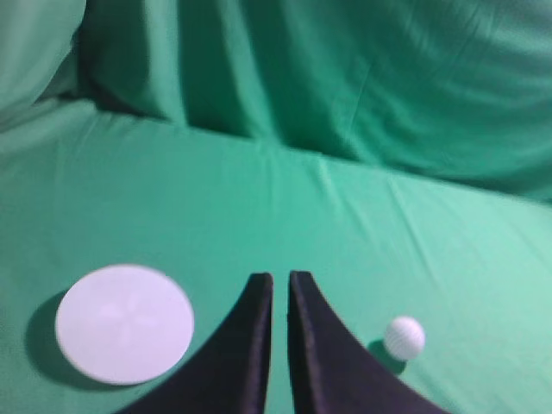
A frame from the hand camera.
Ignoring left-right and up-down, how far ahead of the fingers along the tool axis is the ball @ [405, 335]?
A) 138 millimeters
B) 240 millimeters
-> B
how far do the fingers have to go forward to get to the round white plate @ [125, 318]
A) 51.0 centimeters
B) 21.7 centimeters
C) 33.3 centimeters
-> B
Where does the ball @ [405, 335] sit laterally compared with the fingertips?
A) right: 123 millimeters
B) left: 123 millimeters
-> A
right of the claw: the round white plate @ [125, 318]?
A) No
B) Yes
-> A
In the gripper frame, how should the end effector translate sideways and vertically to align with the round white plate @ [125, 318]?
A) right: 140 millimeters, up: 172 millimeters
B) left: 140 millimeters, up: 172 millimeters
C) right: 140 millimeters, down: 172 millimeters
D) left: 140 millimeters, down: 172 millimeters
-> D
